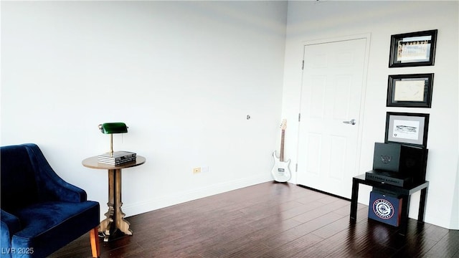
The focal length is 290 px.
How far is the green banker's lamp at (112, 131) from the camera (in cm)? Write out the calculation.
Edges: (112, 122), (112, 155)
Physical size ~ 29.7 cm
Size in pixels = 155 - 122 = 33 px
Distance from the camera = focal length * physical size / size in pixels = 290 * 29.7 / 33 = 261.0 cm
